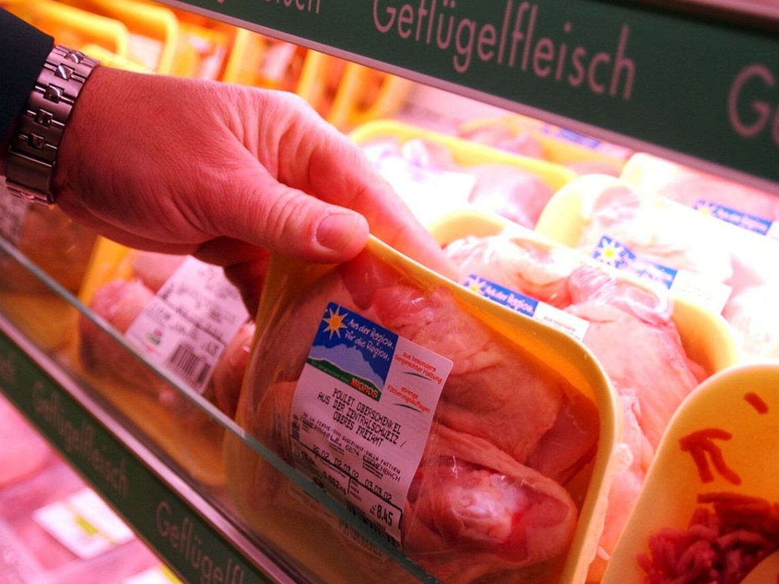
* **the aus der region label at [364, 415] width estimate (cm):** 5.6
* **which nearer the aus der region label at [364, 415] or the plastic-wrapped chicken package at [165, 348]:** aus der region label
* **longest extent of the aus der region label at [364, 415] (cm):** 8.5
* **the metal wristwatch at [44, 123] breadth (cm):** 2.1
